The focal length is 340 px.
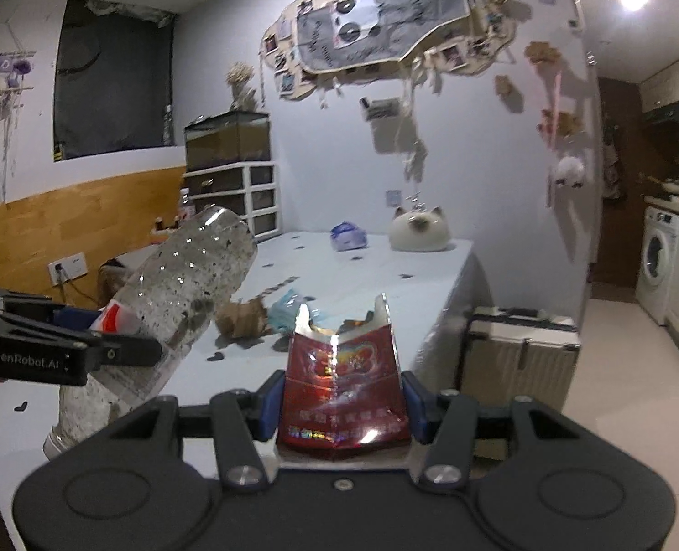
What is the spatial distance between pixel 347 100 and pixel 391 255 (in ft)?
1.987

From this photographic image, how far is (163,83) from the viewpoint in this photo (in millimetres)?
1383

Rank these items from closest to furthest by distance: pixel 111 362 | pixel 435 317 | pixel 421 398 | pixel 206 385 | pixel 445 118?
pixel 421 398 → pixel 111 362 → pixel 206 385 → pixel 435 317 → pixel 445 118

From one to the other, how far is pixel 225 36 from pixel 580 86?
4.724 ft

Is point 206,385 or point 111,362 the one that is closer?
point 111,362

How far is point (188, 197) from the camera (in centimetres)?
121.6

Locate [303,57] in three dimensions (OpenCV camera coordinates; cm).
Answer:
(-14.0, -82.5, 108.6)

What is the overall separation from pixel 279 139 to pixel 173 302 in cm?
120.5

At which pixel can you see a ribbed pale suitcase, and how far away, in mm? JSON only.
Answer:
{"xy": [522, 357], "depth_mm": 832}

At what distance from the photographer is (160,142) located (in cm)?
143.0

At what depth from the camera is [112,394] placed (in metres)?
0.167

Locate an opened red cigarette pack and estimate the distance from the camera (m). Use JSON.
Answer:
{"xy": [344, 388], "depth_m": 0.124}

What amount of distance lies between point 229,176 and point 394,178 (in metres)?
0.580

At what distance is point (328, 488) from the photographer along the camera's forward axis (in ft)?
0.172

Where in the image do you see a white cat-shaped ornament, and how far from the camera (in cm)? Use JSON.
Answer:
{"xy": [419, 234], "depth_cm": 90.6}

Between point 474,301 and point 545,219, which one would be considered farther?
point 474,301

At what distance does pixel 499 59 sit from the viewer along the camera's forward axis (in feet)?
2.661

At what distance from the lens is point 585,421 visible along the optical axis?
1.088m

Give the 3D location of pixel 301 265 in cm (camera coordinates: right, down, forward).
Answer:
(-9.6, -2.5, 86.4)

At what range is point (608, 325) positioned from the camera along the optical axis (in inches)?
72.41
